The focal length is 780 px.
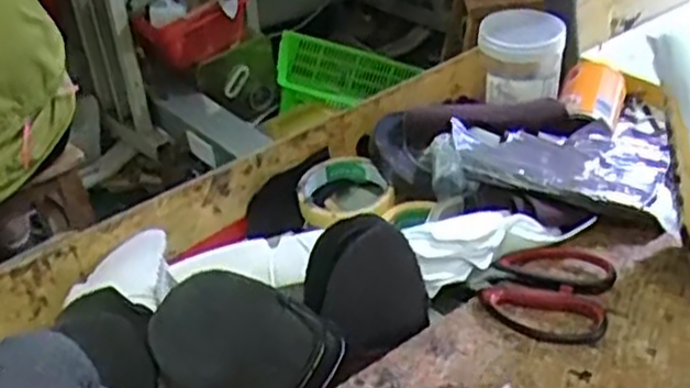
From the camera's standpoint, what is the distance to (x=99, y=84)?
212.5 centimetres

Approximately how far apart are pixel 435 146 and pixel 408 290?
0.604ft

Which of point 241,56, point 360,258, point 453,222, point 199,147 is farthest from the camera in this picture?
point 241,56

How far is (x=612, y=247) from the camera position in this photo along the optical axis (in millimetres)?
627

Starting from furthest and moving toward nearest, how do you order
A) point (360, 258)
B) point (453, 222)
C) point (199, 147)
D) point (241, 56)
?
point (241, 56) → point (199, 147) → point (453, 222) → point (360, 258)

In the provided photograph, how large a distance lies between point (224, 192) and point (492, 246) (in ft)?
0.809

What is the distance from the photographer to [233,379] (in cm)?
48.7

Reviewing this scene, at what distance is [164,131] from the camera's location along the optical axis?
2.074 meters

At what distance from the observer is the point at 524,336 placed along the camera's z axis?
557mm

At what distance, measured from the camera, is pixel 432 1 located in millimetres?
2605

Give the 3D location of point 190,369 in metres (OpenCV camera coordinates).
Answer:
(-0.096, 0.110, 0.488)

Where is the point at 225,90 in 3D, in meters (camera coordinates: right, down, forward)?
(-0.330, -0.286, 2.160)

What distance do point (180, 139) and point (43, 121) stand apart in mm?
809

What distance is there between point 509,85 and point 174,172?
1.468 m

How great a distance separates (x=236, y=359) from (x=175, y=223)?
8.81 inches

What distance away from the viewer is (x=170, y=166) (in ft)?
6.888

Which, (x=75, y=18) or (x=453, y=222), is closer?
(x=453, y=222)

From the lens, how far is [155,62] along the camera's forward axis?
6.940 feet

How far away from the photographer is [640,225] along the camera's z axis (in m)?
0.639

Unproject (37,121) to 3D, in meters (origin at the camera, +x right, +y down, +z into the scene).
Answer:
(-0.501, -0.118, 1.273)

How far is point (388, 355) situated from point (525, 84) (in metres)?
0.340

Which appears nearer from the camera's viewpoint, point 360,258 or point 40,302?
point 360,258

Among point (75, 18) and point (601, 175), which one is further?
point (75, 18)
